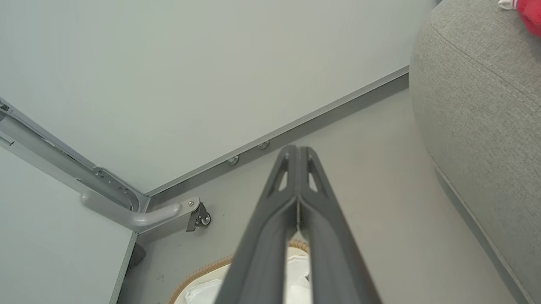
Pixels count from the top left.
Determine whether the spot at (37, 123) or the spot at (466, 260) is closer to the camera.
spot at (466, 260)
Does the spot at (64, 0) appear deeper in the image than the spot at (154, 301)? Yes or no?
no
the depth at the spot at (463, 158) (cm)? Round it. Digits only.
29
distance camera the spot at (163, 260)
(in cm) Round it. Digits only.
81
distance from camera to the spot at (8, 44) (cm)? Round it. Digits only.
58
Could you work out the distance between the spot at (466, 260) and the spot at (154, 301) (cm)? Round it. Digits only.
69
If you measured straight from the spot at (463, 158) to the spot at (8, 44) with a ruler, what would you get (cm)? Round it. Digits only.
82
